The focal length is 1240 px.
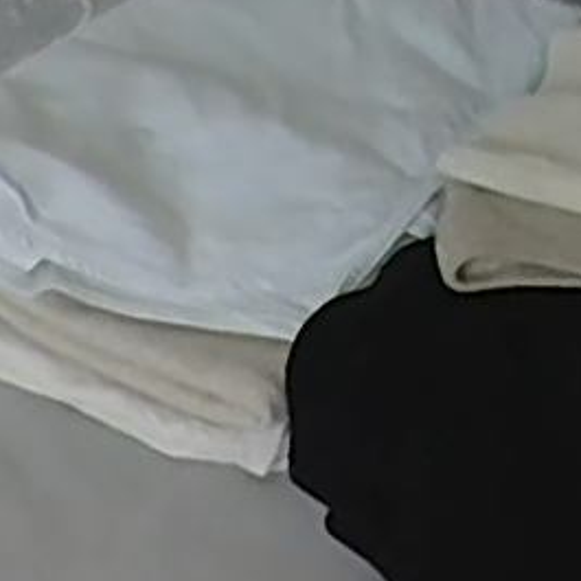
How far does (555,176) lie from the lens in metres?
0.501

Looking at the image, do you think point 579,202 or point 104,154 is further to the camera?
point 104,154

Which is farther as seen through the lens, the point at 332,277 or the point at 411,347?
the point at 332,277

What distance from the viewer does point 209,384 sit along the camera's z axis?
60.6 centimetres

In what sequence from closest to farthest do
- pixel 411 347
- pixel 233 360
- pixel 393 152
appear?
pixel 411 347 < pixel 233 360 < pixel 393 152

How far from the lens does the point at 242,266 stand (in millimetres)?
624

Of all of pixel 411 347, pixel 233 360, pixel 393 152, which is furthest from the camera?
pixel 393 152

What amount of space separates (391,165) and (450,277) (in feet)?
0.562

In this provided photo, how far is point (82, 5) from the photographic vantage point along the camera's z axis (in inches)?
36.90

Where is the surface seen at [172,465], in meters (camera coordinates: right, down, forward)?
(-0.058, 0.087, 0.619)

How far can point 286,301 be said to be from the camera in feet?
1.986

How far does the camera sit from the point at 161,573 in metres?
0.568

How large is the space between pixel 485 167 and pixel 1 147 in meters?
0.250

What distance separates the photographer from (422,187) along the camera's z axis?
25.10 inches

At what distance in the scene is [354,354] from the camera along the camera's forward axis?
0.505 metres

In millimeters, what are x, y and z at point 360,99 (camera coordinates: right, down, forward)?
(40, -106, 697)

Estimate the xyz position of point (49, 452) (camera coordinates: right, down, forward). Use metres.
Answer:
(-0.119, 0.081, 0.629)

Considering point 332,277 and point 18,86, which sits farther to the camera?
point 18,86

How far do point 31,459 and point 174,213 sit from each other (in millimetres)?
142

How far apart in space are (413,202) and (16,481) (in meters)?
0.240

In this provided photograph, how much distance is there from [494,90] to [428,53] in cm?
5.5

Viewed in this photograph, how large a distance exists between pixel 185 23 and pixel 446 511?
1.296 ft

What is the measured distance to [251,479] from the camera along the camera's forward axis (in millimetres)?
599
